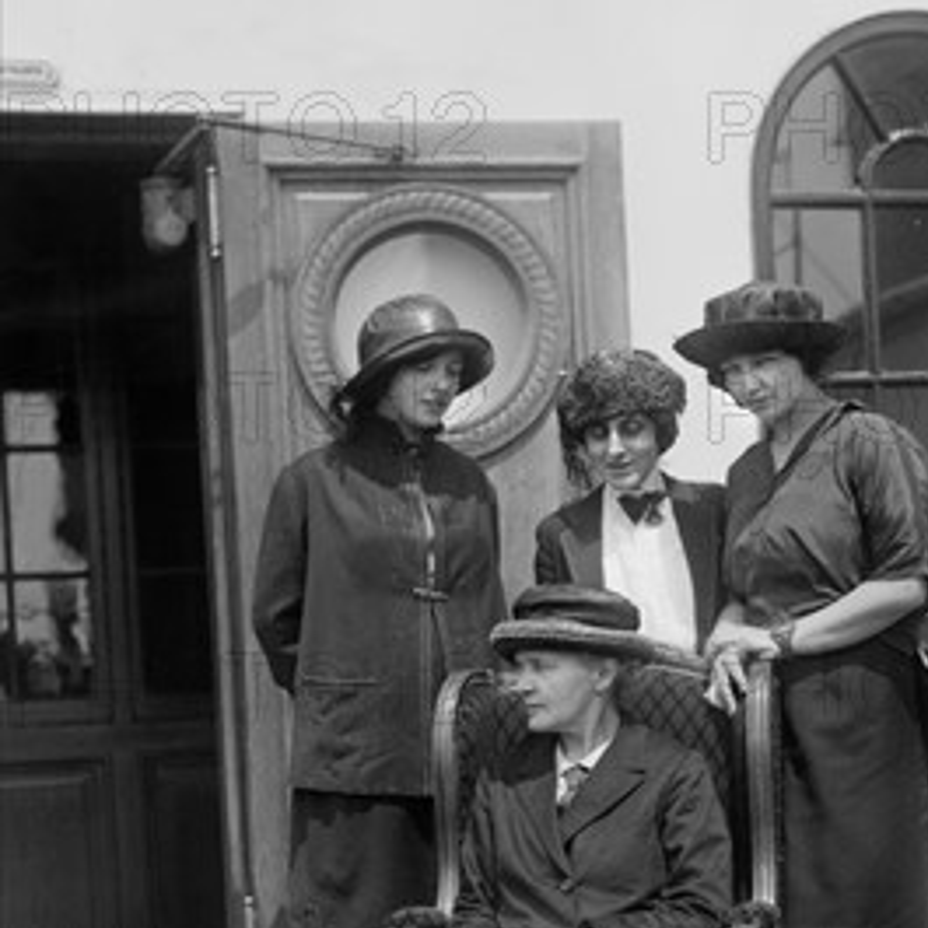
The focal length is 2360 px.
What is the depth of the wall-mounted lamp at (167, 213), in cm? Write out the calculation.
Edge pixels: (165, 171), (165, 254)
True span ~ 21.7 cm
Span in pixels = 254 - 171 = 83 px
Depth = focal length * true span / span in pixels = 2360 * 21.7 / 83 = 617.0 cm
